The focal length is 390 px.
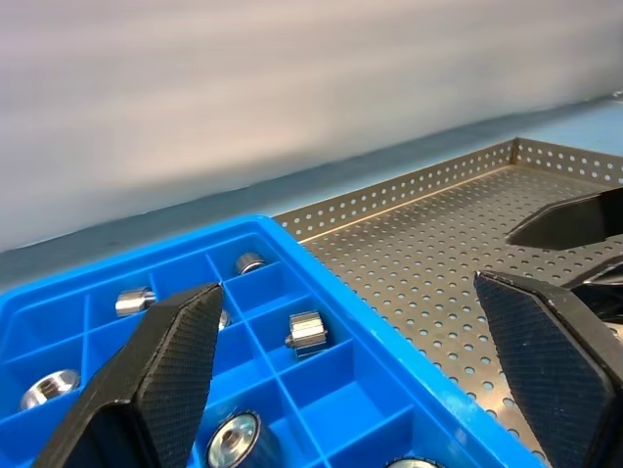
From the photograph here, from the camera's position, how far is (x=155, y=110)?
52.9 centimetres

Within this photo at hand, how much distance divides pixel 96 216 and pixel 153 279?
0.287 metres

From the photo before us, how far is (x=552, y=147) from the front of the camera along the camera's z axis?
1.777ft

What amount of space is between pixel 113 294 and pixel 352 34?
50.4 centimetres

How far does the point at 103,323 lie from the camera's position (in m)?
0.317

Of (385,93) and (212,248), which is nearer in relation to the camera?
(212,248)

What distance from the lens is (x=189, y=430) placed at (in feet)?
0.255

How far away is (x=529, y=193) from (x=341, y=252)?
0.269 metres

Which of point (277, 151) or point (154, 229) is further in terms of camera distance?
point (277, 151)

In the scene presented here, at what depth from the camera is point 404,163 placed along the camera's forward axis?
62.5cm

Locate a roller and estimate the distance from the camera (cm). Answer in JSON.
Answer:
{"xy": [309, 329], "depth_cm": 25.6}

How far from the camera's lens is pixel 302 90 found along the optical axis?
23.65 inches

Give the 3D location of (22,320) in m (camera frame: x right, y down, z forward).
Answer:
(-0.221, 0.066, 0.294)

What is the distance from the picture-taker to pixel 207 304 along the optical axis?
0.305 feet

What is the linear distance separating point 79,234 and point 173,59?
27.0 centimetres

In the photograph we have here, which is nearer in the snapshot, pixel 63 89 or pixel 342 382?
pixel 342 382

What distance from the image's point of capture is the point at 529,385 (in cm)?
8.1

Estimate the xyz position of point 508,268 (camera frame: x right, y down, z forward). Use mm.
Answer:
(183, 32, 357)
